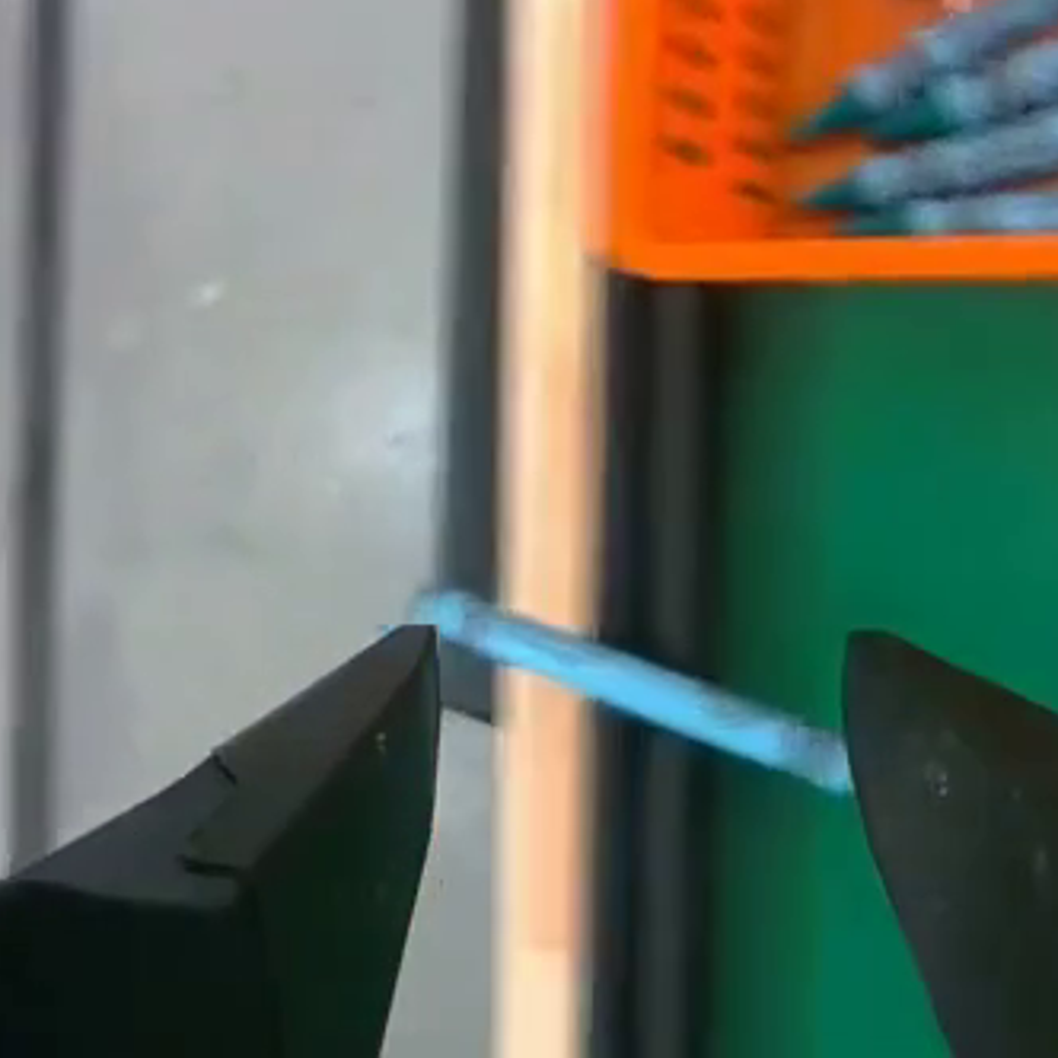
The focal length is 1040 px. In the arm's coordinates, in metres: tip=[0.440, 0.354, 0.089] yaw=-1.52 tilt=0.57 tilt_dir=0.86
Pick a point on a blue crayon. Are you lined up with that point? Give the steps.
Blue crayon: pixel (715, 718)
Spot straight below the gripper: (805, 612)
Error right in the image ≈ -0.010 m
Error up in the image ≈ -0.016 m
Image right, in the arm's axes = (cos(yaw), sin(yaw)) = (cos(-1.52), sin(-1.52)) = (0.051, -0.999)
Image up, in the arm's axes = (-sin(yaw), cos(yaw)) = (0.999, 0.051)
Move = error right × image right + error up × image up = -0.010 × (0.051, -0.999) + (-0.016) × (0.999, 0.051) = (-0.016, 0.009) m
Target = tip + move = (0.440, 0.354) + (-0.016, 0.009) = (0.424, 0.363) m
Length of the move = √((-0.016)² + 0.009²) = 0.018 m
Lined up (within 0.02 m)? 0.018 < 0.02, so yes
